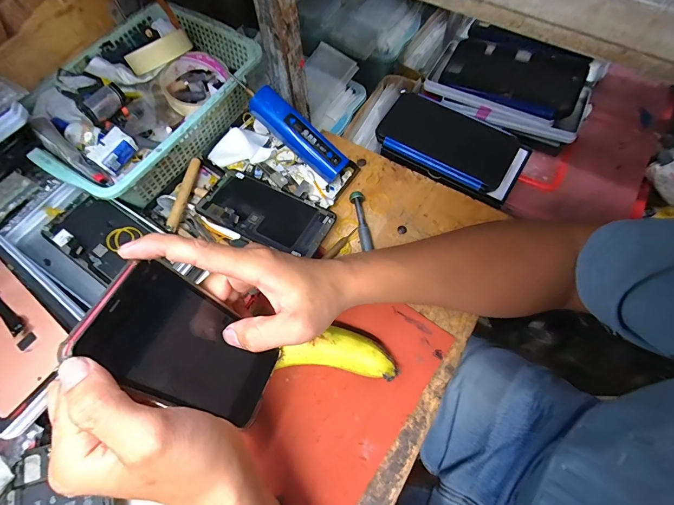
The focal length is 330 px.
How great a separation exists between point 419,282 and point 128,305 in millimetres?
226

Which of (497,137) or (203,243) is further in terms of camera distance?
(497,137)

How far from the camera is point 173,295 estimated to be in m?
0.228

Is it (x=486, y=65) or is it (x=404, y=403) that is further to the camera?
(x=486, y=65)

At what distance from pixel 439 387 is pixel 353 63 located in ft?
1.802

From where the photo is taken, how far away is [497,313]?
0.330 metres

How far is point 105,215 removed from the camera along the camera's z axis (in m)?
0.369

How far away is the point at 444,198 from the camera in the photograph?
16.08 inches

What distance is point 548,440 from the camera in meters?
0.427

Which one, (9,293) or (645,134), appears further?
(645,134)

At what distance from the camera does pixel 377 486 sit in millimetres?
297

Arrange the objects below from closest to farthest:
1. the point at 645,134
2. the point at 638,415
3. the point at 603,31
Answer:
1. the point at 603,31
2. the point at 638,415
3. the point at 645,134

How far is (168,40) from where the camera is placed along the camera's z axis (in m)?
0.411

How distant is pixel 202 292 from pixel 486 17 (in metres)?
0.291

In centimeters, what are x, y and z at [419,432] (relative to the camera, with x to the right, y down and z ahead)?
(7.8, 17.1, 31.3)

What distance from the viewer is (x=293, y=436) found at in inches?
12.30

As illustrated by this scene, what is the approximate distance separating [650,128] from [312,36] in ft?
1.826

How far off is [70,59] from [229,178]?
0.789ft

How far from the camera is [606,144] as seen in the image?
0.455m

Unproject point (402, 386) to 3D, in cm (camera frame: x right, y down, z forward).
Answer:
(6.4, 13.2, 32.5)

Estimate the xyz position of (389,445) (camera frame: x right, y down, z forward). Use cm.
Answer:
(4.9, 18.0, 30.9)

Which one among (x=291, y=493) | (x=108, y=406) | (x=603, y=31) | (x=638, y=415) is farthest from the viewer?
(x=291, y=493)

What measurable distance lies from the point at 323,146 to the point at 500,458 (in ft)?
1.511
